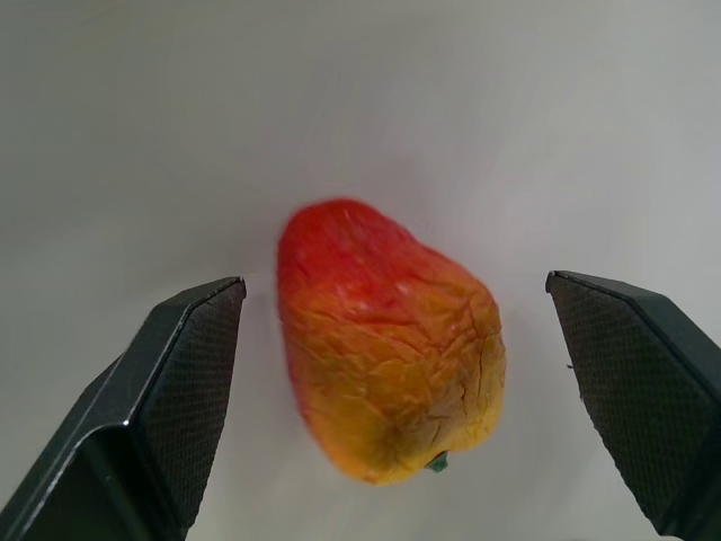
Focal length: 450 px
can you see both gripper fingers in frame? Yes, one is on the left and one is on the right.
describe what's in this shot A wrinkled red and yellow-orange fruit, which looks like a mango, sits on a plain surface between two dark gripper fingers.
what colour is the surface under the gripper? It's a plain whitish grey.
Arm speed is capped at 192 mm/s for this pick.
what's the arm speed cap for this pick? The cap is 192 mm/s.
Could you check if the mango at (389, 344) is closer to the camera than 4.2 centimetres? no
